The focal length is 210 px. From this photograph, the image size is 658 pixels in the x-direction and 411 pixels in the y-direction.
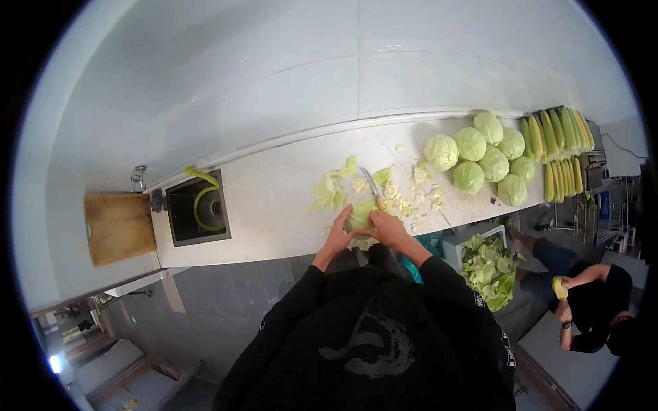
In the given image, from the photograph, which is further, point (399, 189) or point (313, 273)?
point (399, 189)

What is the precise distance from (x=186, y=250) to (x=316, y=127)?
32.07 inches

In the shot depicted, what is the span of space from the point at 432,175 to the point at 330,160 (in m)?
0.380

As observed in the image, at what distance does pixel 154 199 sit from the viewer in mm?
804

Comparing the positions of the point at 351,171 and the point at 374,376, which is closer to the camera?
the point at 374,376

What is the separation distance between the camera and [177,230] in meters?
0.837

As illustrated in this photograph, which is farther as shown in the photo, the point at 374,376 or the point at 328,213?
the point at 328,213

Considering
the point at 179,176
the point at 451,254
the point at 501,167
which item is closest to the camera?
the point at 501,167

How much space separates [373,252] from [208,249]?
0.762 metres

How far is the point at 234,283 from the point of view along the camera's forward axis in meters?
1.569

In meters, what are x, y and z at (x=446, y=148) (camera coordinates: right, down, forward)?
(0.379, -0.211, 0.610)

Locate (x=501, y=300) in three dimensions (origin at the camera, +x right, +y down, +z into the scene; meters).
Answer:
(1.033, 0.549, 0.894)

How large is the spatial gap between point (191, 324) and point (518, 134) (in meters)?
2.900

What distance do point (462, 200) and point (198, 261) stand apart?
1.166 m

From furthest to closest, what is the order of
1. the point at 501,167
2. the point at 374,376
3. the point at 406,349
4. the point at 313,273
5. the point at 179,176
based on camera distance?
the point at 179,176 → the point at 501,167 → the point at 313,273 → the point at 406,349 → the point at 374,376

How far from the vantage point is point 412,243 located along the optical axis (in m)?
0.512

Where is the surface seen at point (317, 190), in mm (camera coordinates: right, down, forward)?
(-58, -74, 761)

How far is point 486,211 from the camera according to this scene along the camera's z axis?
69.1 cm

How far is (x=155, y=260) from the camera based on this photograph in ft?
2.675

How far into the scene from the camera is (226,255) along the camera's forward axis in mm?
808

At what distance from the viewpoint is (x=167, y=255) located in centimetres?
82.9

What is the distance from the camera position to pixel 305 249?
79.0 cm

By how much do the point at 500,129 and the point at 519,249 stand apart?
4.570 feet
